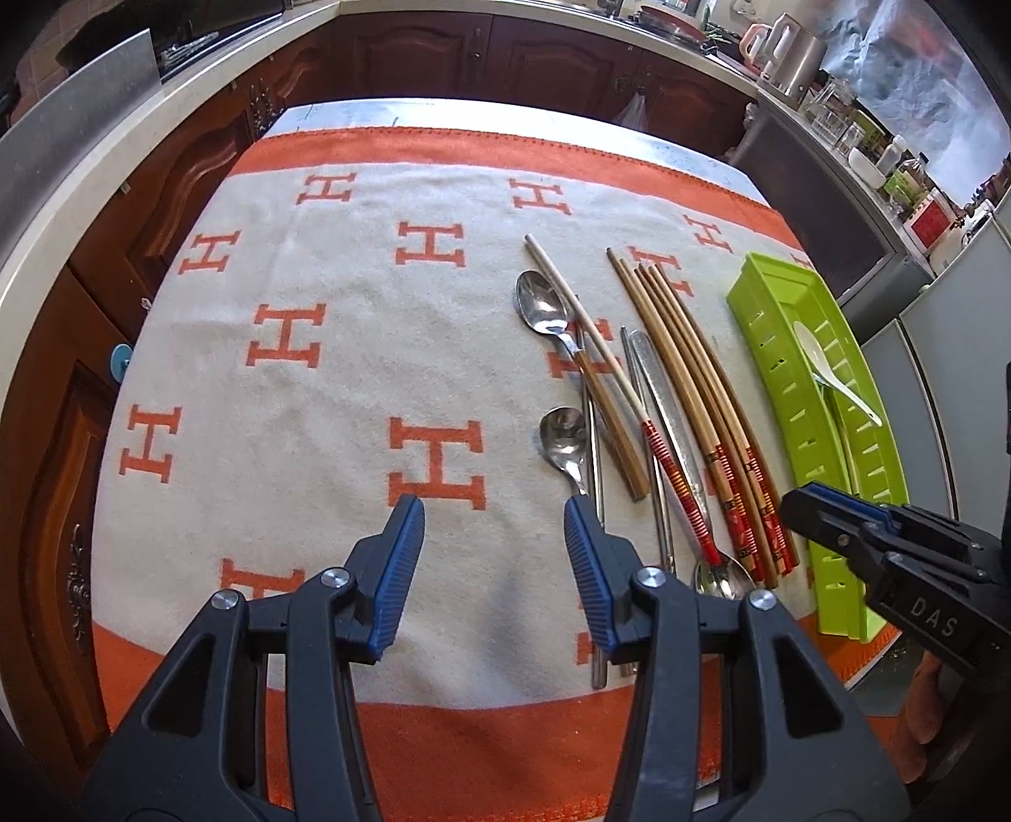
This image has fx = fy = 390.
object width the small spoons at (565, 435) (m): 0.02
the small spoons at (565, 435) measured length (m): 0.03
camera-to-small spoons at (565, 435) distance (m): 0.19
